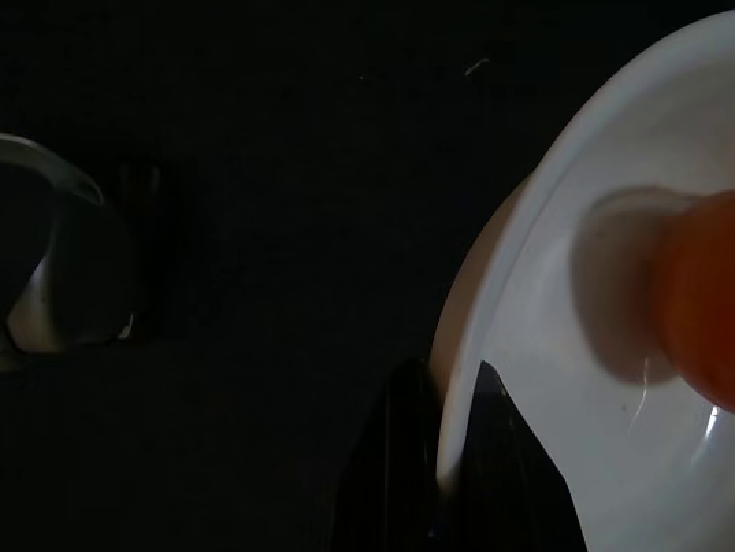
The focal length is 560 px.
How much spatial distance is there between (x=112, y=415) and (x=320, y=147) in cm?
27.3

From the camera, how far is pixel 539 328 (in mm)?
127

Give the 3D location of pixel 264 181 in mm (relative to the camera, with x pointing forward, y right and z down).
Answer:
(451, -83, -76)

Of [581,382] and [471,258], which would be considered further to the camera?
[581,382]

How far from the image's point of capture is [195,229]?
1.495ft

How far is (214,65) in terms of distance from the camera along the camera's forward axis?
17.64 inches

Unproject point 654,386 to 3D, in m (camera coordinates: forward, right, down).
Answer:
(0.143, 0.075, 0.029)

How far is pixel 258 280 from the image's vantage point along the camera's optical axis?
454 mm

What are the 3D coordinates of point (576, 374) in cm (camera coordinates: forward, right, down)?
(13.4, 5.1, 2.4)

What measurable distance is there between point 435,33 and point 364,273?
0.193 metres

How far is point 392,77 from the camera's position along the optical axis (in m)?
0.430

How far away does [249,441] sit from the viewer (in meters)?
0.457

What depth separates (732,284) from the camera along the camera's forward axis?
0.380 feet

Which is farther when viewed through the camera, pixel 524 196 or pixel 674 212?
pixel 674 212

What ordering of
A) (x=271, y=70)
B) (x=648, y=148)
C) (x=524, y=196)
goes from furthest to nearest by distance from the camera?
1. (x=271, y=70)
2. (x=648, y=148)
3. (x=524, y=196)

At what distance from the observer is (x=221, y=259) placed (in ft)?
1.494

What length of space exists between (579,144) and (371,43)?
39.4cm

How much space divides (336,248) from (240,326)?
100 mm

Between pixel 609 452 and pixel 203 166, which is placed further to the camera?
pixel 203 166

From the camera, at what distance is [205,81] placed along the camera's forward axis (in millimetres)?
450

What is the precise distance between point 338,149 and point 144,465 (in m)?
0.301

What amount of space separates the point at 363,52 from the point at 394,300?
0.645 feet

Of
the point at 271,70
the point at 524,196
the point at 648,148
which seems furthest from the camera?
the point at 271,70
